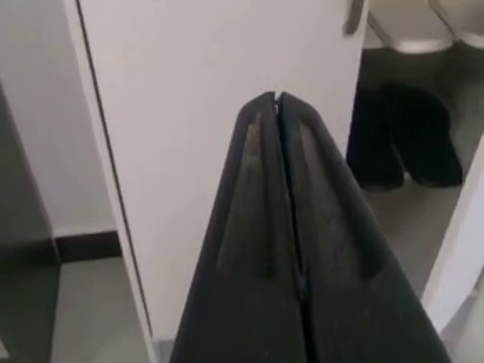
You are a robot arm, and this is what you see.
**Question:** Tell me if the black slipper at <419, 117> would slide into a 10cm opening without touching the sides. True or false?
**Answer:** True

**Question:** From this vantage point, how far off is the black slipper at <419, 117>?
**Answer:** Roughly 73.2cm

